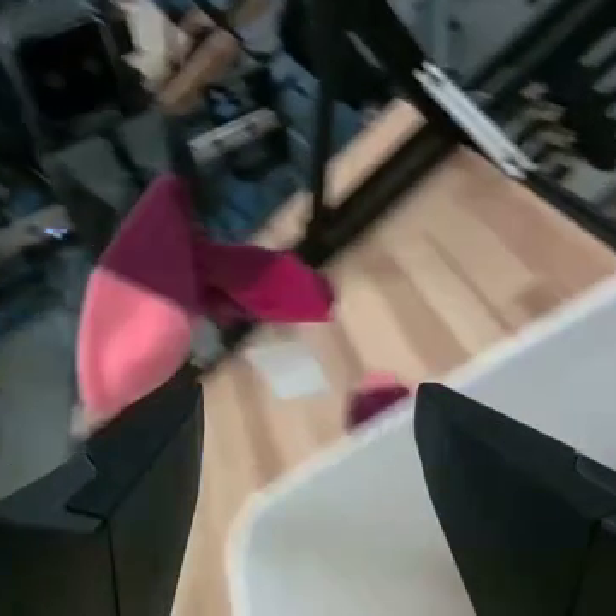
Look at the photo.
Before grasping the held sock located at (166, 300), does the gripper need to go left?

Yes.

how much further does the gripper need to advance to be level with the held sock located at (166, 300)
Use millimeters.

Roughly 59 mm.

